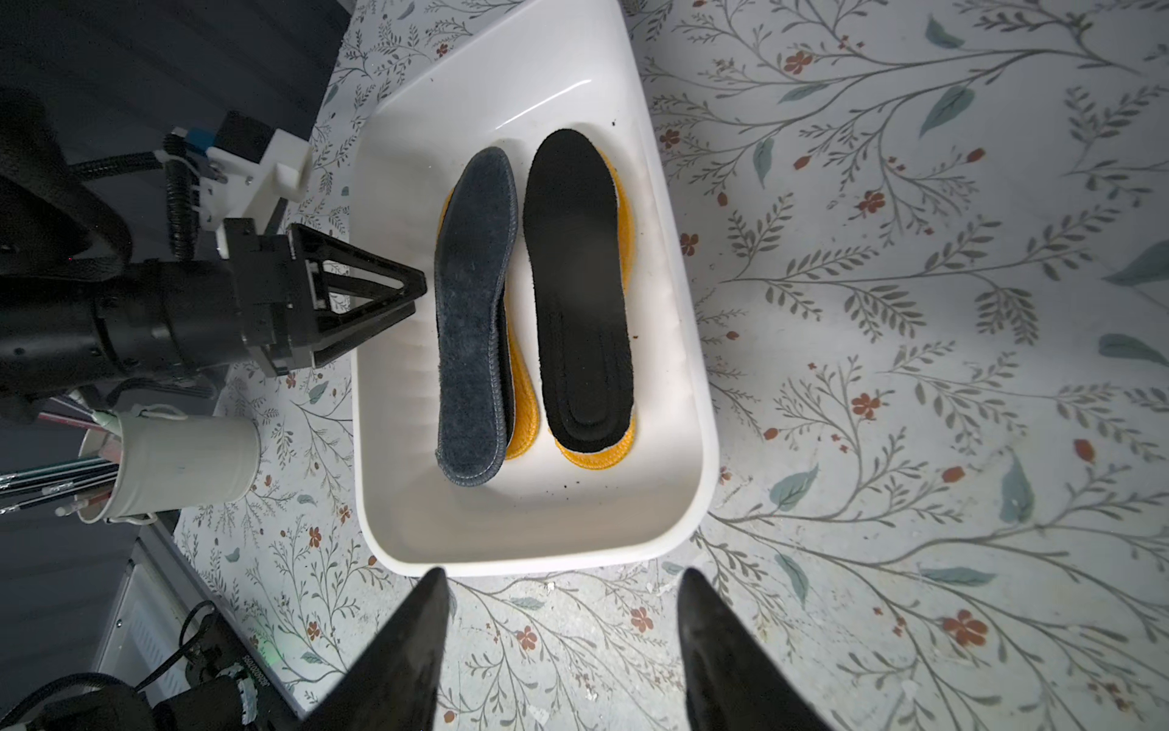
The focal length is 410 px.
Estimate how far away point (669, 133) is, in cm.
30.8
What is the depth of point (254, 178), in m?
0.24
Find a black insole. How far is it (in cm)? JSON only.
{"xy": [570, 199], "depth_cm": 31.0}
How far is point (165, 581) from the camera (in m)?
0.50
